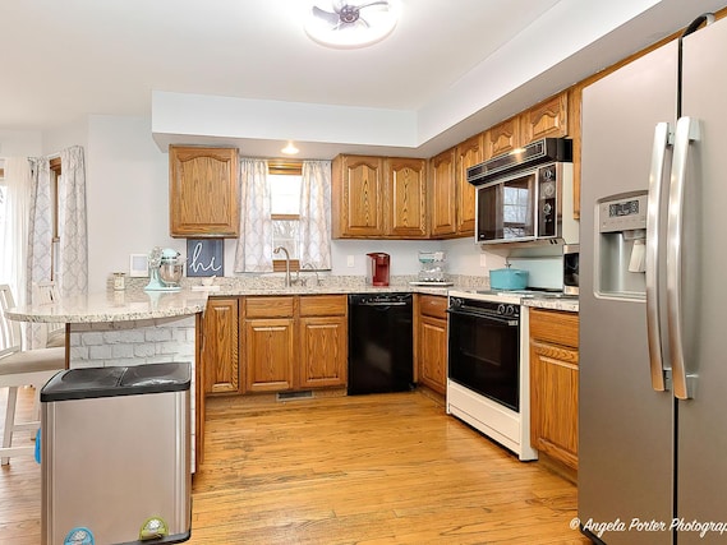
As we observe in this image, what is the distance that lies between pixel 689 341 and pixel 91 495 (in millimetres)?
1982

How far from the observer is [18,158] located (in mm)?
4250

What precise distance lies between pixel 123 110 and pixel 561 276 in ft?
11.8

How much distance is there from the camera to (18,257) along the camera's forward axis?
4235mm

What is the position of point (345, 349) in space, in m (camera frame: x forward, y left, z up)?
(3.89, 0.15, -0.62)

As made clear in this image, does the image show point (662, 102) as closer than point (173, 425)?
Yes

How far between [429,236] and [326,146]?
125 centimetres

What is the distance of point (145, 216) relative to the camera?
13.4ft

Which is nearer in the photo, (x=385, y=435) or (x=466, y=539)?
(x=466, y=539)

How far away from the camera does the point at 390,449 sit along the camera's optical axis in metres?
2.79

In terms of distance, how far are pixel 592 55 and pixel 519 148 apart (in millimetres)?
735

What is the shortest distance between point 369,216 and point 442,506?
2.62m

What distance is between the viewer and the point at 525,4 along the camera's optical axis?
7.87 feet

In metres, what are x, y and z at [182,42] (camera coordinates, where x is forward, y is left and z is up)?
(2.71, 1.04, 1.32)

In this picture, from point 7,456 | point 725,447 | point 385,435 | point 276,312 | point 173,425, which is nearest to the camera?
point 725,447

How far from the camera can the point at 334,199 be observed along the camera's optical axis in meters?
4.43

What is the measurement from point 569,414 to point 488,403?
2.20 ft

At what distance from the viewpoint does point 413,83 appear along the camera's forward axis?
341 centimetres

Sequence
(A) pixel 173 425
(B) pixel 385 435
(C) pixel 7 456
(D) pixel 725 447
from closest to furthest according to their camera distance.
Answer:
(D) pixel 725 447 < (A) pixel 173 425 < (C) pixel 7 456 < (B) pixel 385 435

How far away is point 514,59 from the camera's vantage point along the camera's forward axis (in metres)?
2.79

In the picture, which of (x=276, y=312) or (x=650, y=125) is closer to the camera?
(x=650, y=125)

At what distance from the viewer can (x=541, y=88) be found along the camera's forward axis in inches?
110

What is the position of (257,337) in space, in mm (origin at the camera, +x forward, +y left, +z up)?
(3704, 830, -509)
